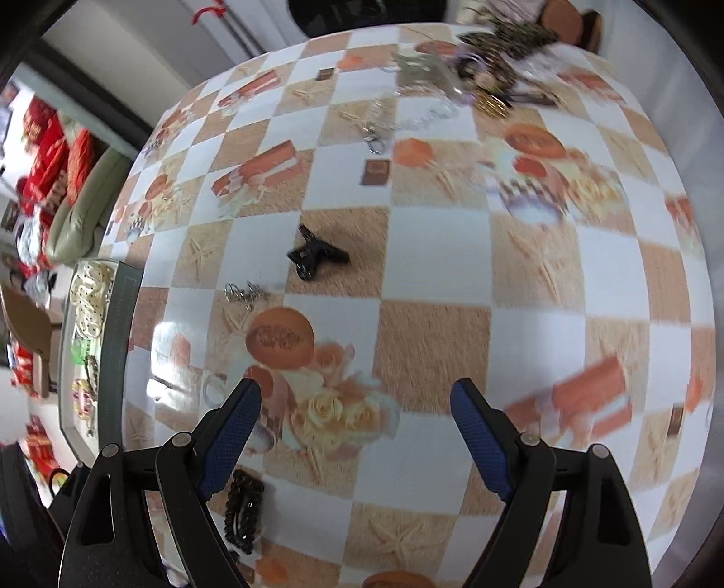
farther of the surface at x=435, y=380 and the surface at x=360, y=258	the surface at x=360, y=258
nearer of the surface at x=197, y=419 and the surface at x=423, y=305	the surface at x=423, y=305
farther from camera (the surface at x=561, y=361 vs the surface at x=222, y=249)	the surface at x=222, y=249
the surface at x=197, y=419 ↔ the surface at x=222, y=249 distance	0.141 m
sensor-to-surface at x=501, y=292 distance	0.148 m
d(the surface at x=561, y=361, the surface at x=360, y=258)	0.141 m
measured distance the surface at x=423, y=305 to the surface at x=435, y=380	0.043 m
